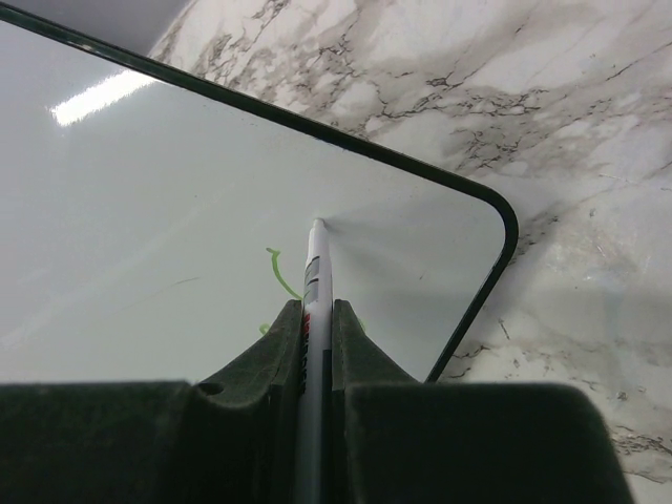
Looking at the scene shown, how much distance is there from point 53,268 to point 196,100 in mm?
110

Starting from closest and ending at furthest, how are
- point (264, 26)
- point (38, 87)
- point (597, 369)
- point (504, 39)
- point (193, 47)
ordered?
point (38, 87)
point (597, 369)
point (504, 39)
point (264, 26)
point (193, 47)

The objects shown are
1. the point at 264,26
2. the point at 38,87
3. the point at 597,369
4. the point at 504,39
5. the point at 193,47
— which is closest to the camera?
the point at 38,87

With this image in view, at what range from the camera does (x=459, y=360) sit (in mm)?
232

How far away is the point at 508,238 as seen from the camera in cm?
18.6

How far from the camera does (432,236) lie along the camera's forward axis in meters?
0.19

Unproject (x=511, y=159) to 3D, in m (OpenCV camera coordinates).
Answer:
(0.087, -0.048, 0.207)

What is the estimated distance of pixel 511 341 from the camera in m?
0.21

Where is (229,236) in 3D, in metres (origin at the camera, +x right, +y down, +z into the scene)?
(-0.050, -0.008, 0.189)

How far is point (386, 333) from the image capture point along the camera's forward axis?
0.21m

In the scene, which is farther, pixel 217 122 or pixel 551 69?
pixel 551 69

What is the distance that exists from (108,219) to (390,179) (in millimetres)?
127

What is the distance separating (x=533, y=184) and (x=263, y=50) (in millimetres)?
281

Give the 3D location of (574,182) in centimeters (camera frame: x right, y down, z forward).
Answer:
(10.8, -3.3, 18.6)

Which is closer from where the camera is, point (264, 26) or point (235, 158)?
point (235, 158)

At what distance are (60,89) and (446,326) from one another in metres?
0.20

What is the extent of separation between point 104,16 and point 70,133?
46.7cm

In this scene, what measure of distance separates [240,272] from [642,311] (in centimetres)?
17.5

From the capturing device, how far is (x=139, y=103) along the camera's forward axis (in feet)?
0.54

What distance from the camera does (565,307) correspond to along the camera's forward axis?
19.0 centimetres

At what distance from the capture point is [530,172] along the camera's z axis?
0.659ft

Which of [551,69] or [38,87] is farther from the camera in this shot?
[551,69]

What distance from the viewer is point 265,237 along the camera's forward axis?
189 millimetres
